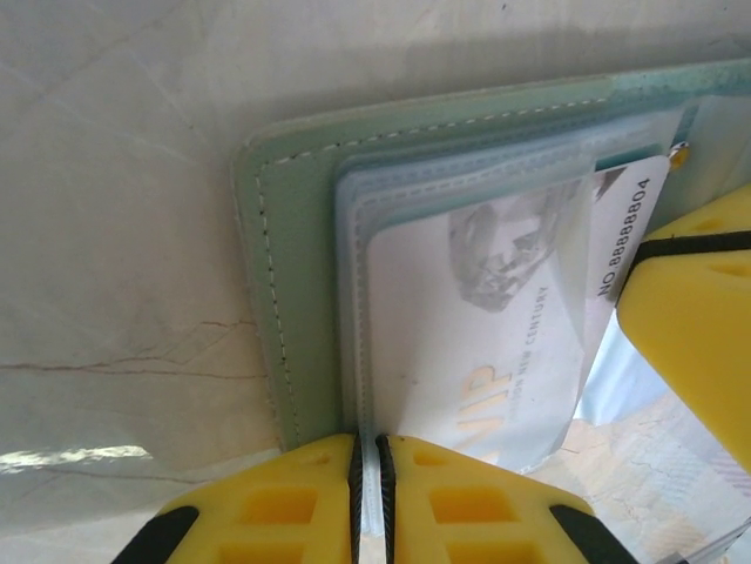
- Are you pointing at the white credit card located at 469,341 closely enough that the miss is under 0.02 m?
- no
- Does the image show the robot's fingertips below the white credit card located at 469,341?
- yes
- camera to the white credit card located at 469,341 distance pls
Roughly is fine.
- 0.08 m
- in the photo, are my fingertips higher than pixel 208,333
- no
